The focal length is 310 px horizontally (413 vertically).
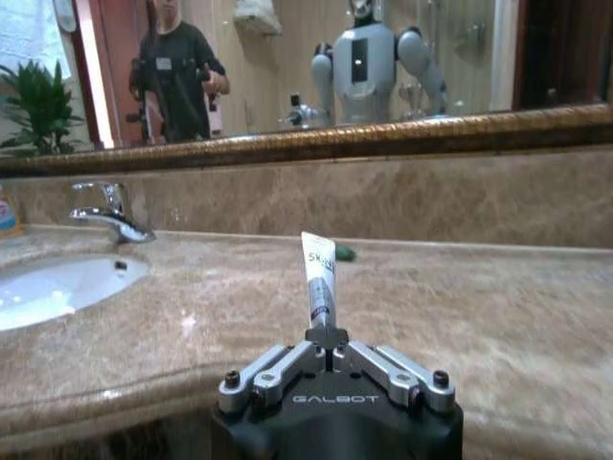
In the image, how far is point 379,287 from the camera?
46.2 centimetres

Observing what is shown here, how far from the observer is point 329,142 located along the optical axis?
0.627 meters

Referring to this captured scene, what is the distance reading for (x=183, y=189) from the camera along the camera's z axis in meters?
0.797

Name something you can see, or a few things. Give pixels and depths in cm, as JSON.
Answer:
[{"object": "tube", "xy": [319, 283], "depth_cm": 24.1}]

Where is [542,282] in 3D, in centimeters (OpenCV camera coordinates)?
(32.1, 4.5, 42.8)

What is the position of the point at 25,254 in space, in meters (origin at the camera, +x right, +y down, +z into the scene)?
(-0.715, 0.030, 0.772)

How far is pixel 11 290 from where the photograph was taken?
635 millimetres

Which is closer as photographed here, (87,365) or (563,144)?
(87,365)

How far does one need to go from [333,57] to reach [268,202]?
0.834 metres

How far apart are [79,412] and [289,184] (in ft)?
1.557

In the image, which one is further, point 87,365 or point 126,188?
point 126,188

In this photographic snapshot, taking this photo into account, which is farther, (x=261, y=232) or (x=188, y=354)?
(x=261, y=232)

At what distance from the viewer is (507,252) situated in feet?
1.713

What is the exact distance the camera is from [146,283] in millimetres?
553

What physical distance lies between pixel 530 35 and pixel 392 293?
1416 millimetres

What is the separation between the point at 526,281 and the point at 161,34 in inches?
75.45

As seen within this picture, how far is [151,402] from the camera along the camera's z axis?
31.5 cm

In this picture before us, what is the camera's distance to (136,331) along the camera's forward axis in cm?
41.1
